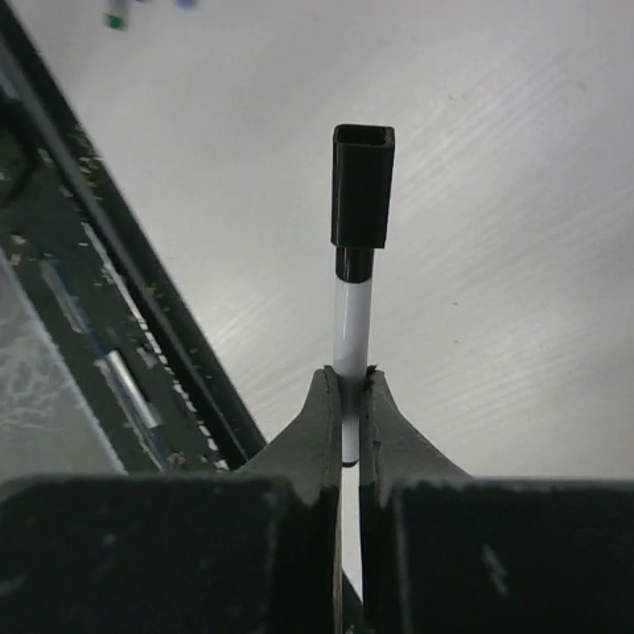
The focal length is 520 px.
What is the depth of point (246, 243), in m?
0.32
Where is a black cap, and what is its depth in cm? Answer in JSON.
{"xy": [365, 148], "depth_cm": 10.4}
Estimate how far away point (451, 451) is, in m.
0.29
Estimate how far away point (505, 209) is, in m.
0.24
